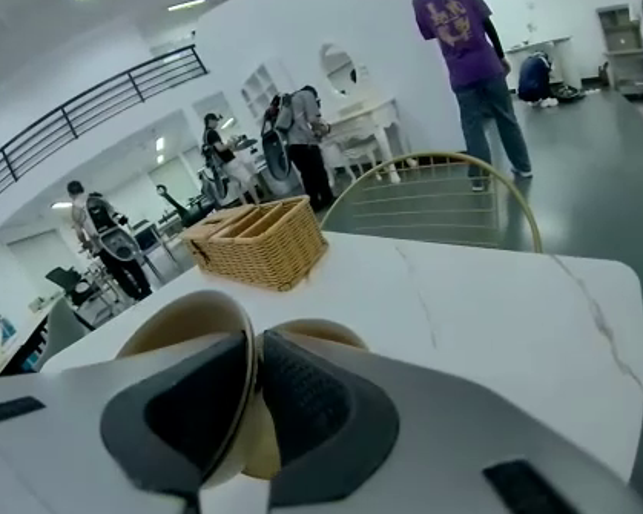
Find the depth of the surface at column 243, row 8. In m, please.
I'd estimate 1.93 m.
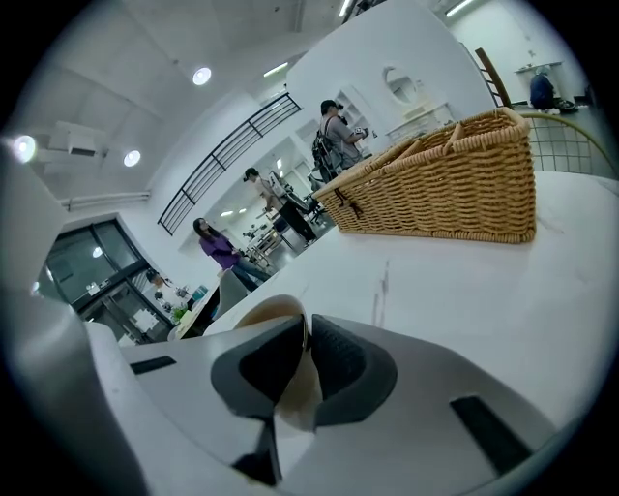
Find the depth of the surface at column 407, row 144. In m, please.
I'd estimate 0.16 m.
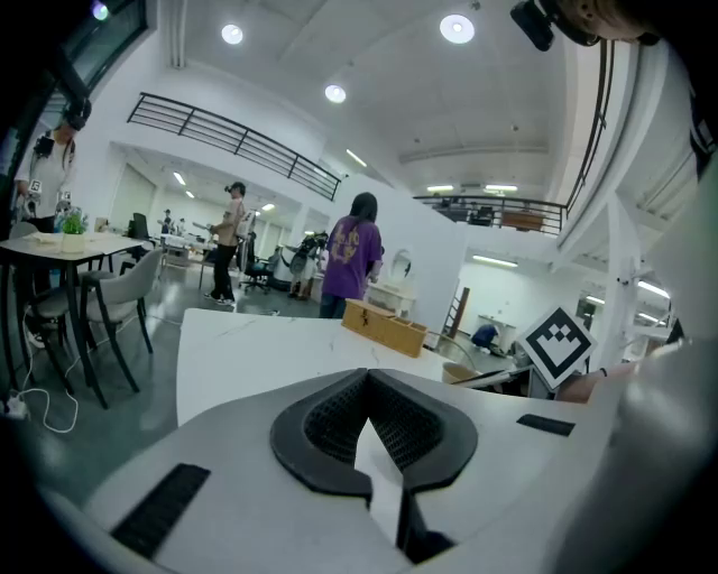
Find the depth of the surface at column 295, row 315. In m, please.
I'd estimate 2.47 m.
